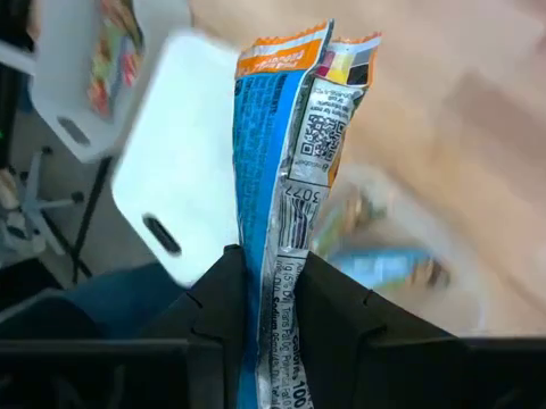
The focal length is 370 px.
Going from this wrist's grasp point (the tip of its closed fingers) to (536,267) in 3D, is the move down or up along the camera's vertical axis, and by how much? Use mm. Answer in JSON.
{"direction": "down", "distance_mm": 25}

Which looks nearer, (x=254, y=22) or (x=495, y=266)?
(x=495, y=266)

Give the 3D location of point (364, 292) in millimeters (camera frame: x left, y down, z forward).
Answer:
(-18, 18, 76)

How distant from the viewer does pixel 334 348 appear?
0.234 ft

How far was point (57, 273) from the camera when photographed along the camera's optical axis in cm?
232.8

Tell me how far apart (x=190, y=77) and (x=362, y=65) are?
243mm

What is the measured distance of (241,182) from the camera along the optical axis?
93 millimetres

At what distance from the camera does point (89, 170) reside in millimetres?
1917

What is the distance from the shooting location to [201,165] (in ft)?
1.328

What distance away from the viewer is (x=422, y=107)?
28.2cm

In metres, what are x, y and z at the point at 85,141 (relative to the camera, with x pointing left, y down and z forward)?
(0.218, -0.074, 0.412)

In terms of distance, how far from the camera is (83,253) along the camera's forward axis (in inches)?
83.46

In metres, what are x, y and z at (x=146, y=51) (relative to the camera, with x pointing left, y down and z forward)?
(0.119, -0.143, 0.334)

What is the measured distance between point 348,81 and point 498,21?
0.221 metres

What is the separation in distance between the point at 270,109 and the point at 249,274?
40 mm

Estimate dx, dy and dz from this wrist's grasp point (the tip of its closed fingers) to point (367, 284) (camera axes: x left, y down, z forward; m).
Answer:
(-0.073, 0.044, 0.187)

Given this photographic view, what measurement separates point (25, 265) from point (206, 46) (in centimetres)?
257.5

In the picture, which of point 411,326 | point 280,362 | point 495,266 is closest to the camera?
point 411,326

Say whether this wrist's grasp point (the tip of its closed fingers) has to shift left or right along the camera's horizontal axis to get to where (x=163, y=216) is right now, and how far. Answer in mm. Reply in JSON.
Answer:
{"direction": "left", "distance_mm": 121}

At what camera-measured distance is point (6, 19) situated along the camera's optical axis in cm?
51.4

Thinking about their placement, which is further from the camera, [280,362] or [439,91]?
[439,91]

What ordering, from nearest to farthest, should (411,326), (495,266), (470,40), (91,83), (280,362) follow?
(411,326), (280,362), (470,40), (495,266), (91,83)

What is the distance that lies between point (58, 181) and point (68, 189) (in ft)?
0.363

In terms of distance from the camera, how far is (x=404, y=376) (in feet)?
0.161

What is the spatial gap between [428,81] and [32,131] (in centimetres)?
238.6

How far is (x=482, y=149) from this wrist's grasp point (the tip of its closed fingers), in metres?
0.222

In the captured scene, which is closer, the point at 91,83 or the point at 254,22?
the point at 254,22
